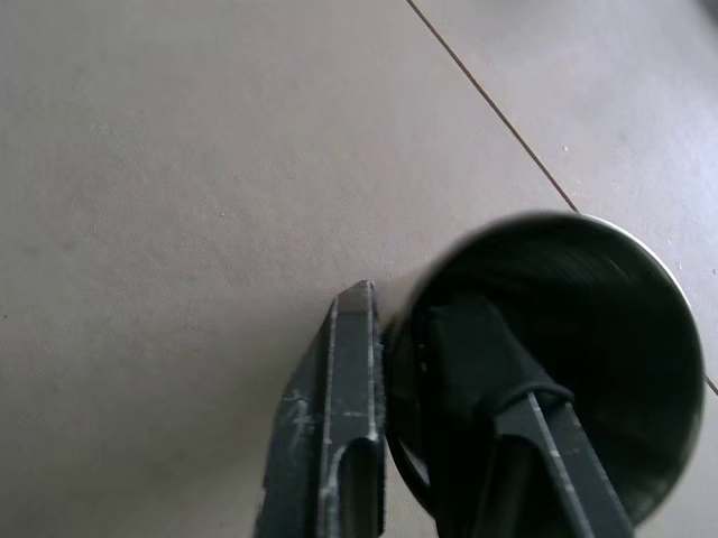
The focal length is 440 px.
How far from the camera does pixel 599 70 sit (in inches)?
8.97

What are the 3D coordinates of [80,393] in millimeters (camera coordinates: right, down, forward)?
(-82, 37, 130)

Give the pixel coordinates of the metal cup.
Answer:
(610, 287)

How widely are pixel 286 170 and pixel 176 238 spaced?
46mm

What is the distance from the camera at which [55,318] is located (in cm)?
13.2

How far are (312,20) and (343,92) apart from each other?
3.3cm

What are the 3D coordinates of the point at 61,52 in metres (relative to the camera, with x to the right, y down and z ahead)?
(-0.100, -0.073, 0.148)

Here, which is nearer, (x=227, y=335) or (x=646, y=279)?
(x=646, y=279)

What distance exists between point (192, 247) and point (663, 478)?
0.14 m

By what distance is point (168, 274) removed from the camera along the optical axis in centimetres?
14.5

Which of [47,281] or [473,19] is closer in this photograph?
[47,281]

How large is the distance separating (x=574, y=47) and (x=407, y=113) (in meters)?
0.11

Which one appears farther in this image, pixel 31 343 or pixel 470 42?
pixel 470 42

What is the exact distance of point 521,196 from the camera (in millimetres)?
198

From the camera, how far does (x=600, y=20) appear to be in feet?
0.77

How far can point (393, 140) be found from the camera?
183 mm

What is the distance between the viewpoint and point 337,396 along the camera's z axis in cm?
6.0

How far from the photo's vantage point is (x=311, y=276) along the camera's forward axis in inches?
6.30
